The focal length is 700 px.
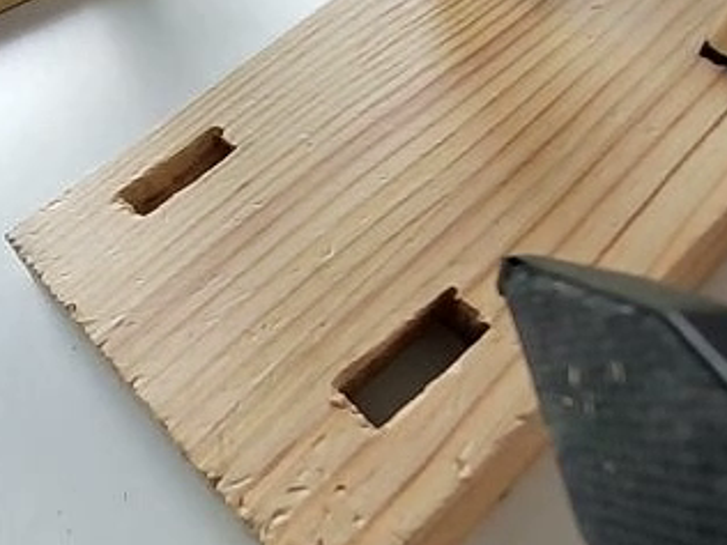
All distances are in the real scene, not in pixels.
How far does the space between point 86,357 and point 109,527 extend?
48mm

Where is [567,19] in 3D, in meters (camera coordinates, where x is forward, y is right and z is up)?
(0.211, 0.057, 0.073)

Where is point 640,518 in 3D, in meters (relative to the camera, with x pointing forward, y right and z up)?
(0.077, 0.027, -0.024)

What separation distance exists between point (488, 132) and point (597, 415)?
0.12 metres

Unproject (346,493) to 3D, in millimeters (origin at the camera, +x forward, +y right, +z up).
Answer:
(139, -4, -43)

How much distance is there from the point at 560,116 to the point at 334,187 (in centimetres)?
6.0

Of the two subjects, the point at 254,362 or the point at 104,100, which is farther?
the point at 104,100

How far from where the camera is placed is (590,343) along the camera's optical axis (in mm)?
83

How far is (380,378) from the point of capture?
163 millimetres

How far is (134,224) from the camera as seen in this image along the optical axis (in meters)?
0.18

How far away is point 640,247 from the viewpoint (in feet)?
0.54

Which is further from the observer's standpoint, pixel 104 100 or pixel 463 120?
pixel 104 100

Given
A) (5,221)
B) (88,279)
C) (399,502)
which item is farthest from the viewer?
(5,221)

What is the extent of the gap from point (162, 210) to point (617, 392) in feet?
0.44

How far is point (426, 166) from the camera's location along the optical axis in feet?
0.60

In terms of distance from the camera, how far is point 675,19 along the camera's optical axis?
206mm

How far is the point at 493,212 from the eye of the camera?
17.4 cm

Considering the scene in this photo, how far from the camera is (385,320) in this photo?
0.525 ft

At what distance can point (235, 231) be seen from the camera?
17.8 cm

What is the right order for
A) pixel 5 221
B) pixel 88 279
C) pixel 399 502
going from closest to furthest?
pixel 399 502 → pixel 88 279 → pixel 5 221

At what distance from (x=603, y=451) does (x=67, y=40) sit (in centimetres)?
27.0

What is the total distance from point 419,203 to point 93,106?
5.57 inches

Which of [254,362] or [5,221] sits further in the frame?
[5,221]
